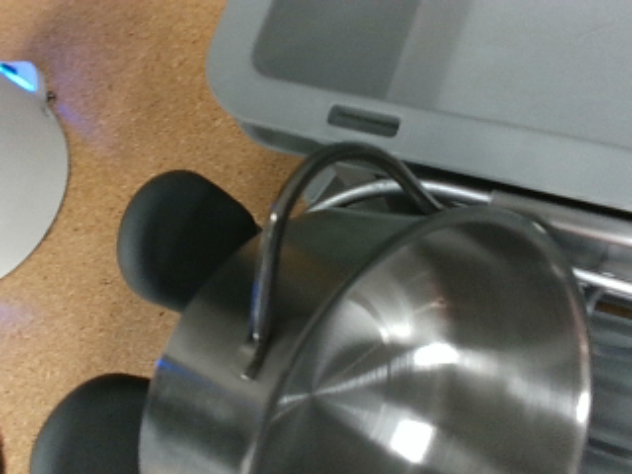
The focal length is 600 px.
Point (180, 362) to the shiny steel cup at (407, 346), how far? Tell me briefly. Close to 84 millimetres.
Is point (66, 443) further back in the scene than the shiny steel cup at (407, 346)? no
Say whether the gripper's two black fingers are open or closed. open, with a gap
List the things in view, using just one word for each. pot, tray, rack, fingers, table, disc
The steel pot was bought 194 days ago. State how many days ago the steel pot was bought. 194 days
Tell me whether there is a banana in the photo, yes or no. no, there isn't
